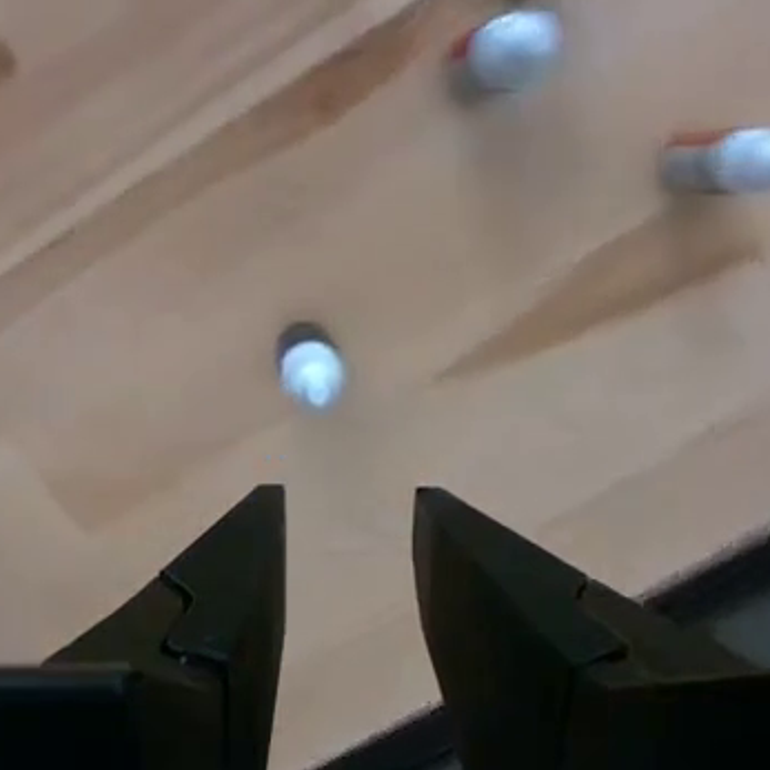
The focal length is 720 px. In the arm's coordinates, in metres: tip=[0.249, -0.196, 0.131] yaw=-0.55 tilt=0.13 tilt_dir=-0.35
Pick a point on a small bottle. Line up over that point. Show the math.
Small bottle: at (760, 158)
Spot straight below the gripper: (272, 326)
Error right in the picture ≈ 0.126 m
Error up in the picture ≈ 0.054 m
Picture right, in the arm's axes = (cos(yaw), sin(yaw)) = (cos(-0.55), sin(-0.55)) = (0.853, -0.523)
Picture up, in the arm's axes = (-sin(yaw), cos(yaw)) = (0.523, 0.853)
Move = error right × picture right + error up × picture up = 0.126 × (0.853, -0.523) + 0.054 × (0.523, 0.853) = (0.136, -0.020) m
Goal = tip + move = (0.249, -0.196) + (0.136, -0.020) = (0.385, -0.216) m
Length of the move = √(0.136² + (-0.020)²) = 0.137 m
Lined up before the move (within 0.02 m)? 0.137 ≥ 0.02, so no
